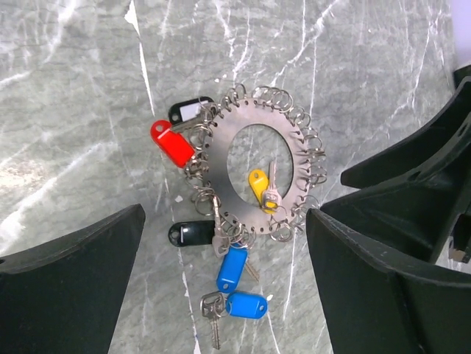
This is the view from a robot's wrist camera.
**Answer right or left: where is the red plastic key tag relative to the yellow key located at (x=259, y=181) in the photo?**
left

**Down or up in the picture: which way must the yellow key located at (x=259, y=181) go to end up at the blue key located at (x=244, y=305)?**
down

**Would you say the blue key located at (x=244, y=305) is narrower than 0.5 inches? Reply YES or NO.**
NO.

**Is the width of the red plastic key tag greater than 2 inches? Reply YES or NO.**
NO.

**Tell me whether the red plastic key tag needs to go down or up in the image to reach the blue key located at (x=244, y=305).**
down

